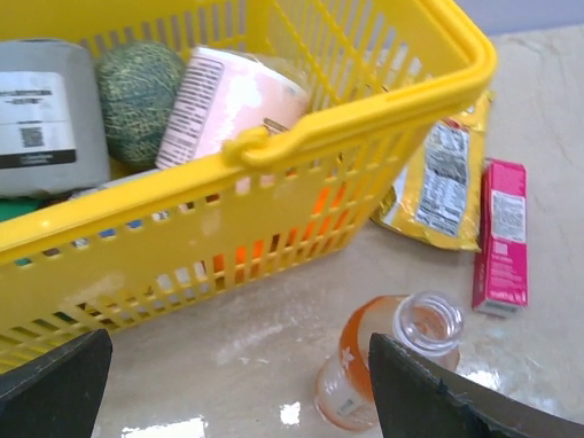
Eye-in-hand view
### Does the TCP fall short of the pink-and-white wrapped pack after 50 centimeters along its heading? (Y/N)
N

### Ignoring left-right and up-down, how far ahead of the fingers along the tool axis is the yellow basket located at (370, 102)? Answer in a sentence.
The yellow basket is 12.8 centimeters ahead.

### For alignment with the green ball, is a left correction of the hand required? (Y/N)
Y

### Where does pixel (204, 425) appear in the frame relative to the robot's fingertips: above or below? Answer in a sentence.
In the frame, pixel (204, 425) is below the robot's fingertips.

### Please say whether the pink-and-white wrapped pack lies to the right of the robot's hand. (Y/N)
N

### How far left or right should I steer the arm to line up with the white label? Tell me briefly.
16.6 centimeters left, roughly.

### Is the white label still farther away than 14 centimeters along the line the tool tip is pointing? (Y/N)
Y

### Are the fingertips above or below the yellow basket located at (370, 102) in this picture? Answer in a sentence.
The fingertips appear below the yellow basket located at (370, 102) in the picture.

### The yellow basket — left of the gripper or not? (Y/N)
N

